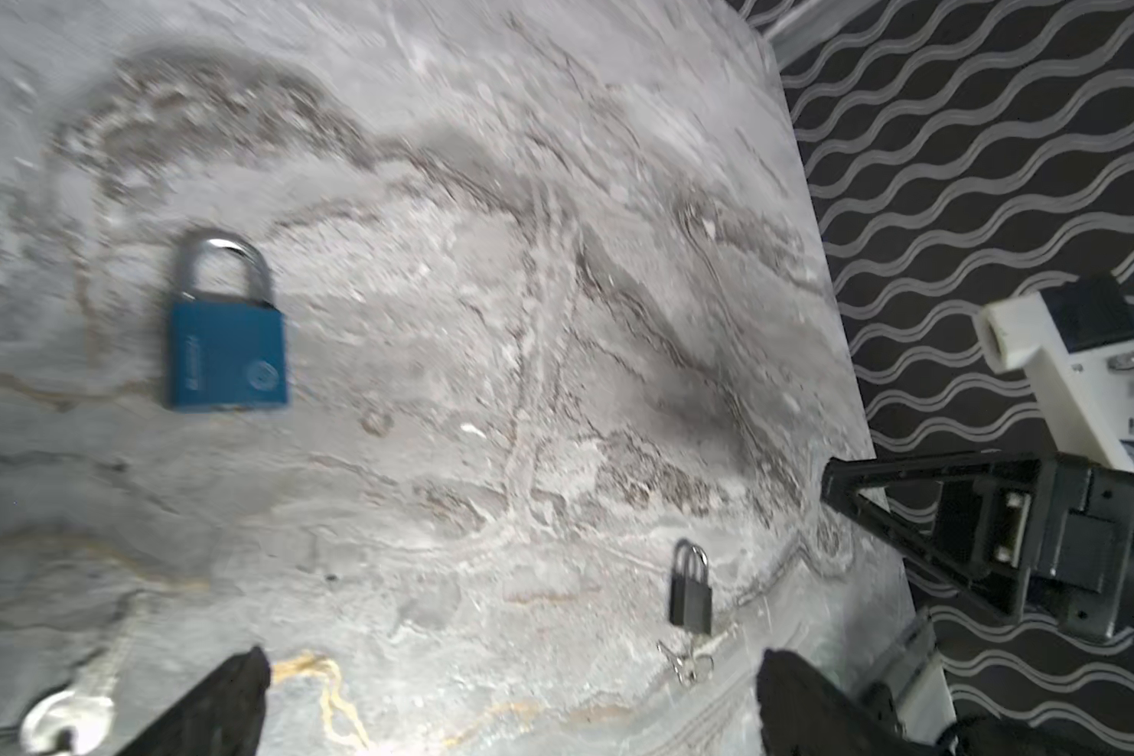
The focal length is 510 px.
Question: A tray lid slides in from the camera's right side. Which is hidden first: the silver shackle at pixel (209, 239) or the dark padlock at pixel (689, 562)?
Answer: the dark padlock

Question: In standard image pixel coordinates, would the check x(the silver shackle) > x(the dark padlock at pixel (689, 562)) pass?
Answer: no

Question: Would the dark padlock at pixel (689, 562) need a longer hook than the silver shackle to pull it in to the camera?
Answer: yes

Question: Taking x to grow rightward, would the offset dx = x_centre - x_object for the blue padlock at pixel (229, 373) be negative or positive?
Answer: positive

Question: If the camera had to face away from the blue padlock at pixel (229, 373), which way would it rotate, right or left?
Answer: right

Question: Relative to the silver shackle, does the dark padlock at pixel (689, 562) belong to the foreground or the background of the shot?
Answer: the background

